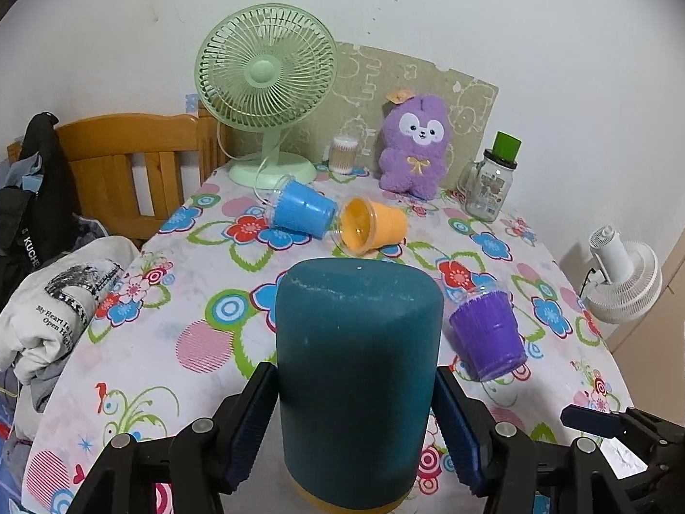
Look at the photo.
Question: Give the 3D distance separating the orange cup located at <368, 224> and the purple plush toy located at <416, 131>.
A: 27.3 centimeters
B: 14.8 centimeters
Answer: A

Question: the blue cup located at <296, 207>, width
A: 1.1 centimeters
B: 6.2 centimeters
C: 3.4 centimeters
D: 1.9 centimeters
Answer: B

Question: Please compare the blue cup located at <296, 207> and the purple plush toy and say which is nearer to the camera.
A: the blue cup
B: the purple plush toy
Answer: A

